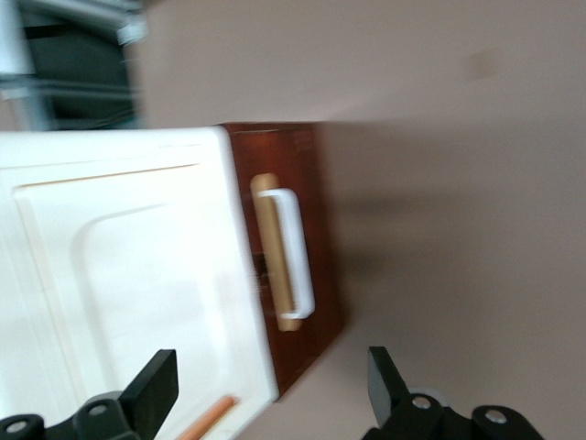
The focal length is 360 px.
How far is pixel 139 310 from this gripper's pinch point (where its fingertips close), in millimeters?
185

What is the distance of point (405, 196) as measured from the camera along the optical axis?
48.0 centimetres

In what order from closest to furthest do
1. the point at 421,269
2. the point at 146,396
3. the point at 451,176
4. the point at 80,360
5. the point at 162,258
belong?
the point at 146,396
the point at 80,360
the point at 162,258
the point at 451,176
the point at 421,269

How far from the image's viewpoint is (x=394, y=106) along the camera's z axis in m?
0.46

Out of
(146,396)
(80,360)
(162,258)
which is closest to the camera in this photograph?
(146,396)

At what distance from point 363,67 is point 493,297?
0.35 m

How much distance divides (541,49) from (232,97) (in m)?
0.43

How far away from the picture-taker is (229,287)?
385 millimetres

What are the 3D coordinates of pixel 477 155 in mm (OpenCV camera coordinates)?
(218, -83, 423)

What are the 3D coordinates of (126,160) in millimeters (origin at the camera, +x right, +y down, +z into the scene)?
(-139, -53, 291)

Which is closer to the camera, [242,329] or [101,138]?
[101,138]

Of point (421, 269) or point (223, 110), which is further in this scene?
point (223, 110)

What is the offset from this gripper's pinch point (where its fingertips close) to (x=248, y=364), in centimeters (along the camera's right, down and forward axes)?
(-4.0, 10.3, 23.2)

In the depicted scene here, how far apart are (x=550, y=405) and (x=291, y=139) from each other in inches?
18.51

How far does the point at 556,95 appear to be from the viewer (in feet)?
1.23

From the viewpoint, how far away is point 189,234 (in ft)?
1.13

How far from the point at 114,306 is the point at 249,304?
151 mm

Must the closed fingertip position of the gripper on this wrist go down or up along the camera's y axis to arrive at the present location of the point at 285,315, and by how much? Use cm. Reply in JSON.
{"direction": "down", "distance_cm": 5.9}

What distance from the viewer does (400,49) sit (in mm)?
450

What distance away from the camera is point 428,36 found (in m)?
0.43

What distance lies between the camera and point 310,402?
0.64 meters

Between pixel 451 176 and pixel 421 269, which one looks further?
pixel 421 269

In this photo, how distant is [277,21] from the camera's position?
1.720ft

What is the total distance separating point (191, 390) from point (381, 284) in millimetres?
303

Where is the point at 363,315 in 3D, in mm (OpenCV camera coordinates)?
(106, 142, 556)

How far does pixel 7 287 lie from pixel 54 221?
5.1cm

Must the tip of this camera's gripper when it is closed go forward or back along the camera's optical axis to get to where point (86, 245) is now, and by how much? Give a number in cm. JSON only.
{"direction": "forward", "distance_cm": 10.6}
